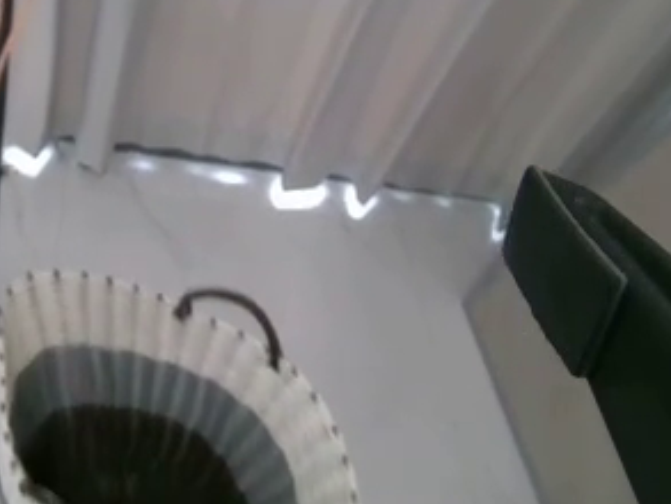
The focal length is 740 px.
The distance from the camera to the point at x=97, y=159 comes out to 1.56 metres.
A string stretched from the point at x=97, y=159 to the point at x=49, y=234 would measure 0.22 metres.
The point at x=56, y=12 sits 1.30 metres from the camera.
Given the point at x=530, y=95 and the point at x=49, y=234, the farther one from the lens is the point at x=530, y=95.
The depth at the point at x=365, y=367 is 1.56 metres.
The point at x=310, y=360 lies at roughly 1.52 metres from the camera.
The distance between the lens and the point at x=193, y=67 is 1.52 metres.
